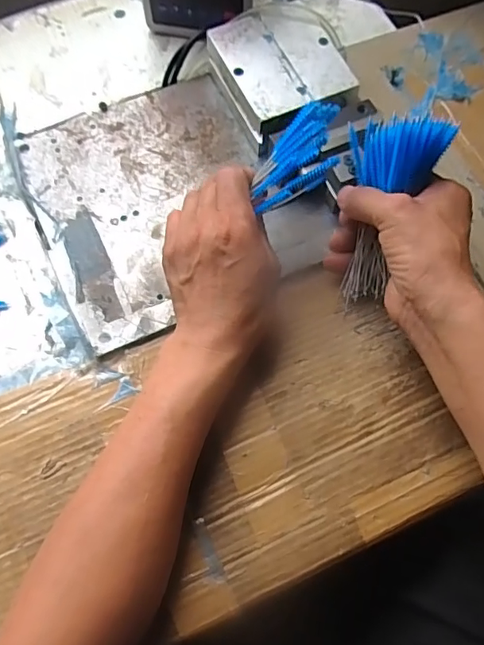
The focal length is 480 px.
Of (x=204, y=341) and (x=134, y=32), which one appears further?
(x=134, y=32)

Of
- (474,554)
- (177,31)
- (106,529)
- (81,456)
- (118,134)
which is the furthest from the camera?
(177,31)

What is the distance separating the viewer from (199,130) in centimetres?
47.3

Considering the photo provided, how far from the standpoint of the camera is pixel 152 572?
0.948 feet

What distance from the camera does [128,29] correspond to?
1.776ft

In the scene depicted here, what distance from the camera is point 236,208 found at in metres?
0.336

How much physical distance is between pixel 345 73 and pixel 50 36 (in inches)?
12.17

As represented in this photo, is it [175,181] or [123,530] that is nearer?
[123,530]

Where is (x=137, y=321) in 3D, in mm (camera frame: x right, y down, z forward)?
(-84, 1, 392)

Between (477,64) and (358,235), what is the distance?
0.880 ft

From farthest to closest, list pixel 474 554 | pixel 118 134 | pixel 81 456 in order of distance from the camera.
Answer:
1. pixel 118 134
2. pixel 474 554
3. pixel 81 456

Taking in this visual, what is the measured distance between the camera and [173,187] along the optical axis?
446 millimetres

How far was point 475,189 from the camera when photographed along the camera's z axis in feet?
1.499

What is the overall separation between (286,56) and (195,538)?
411 millimetres

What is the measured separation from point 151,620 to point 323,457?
0.540ft

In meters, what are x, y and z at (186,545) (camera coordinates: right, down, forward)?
(-0.040, 0.161, 0.331)

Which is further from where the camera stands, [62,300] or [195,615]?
[62,300]

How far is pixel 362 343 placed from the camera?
0.395 m

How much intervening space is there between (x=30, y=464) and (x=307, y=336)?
9.31 inches

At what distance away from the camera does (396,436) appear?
0.366m

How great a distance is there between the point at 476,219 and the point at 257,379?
244 mm

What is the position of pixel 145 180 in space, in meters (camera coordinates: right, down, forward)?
(-0.086, -0.123, 0.448)

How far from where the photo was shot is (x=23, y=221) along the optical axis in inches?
17.47
